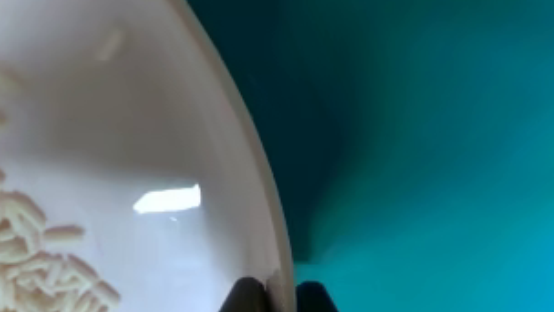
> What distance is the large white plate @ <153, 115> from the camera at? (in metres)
0.094 metres
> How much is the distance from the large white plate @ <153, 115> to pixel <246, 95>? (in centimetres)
1.5 centimetres
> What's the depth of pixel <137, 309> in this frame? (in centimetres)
11.0 centimetres
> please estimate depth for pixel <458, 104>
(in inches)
3.7 inches
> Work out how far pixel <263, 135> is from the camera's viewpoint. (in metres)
0.099 metres
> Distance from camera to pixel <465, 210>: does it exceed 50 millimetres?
yes
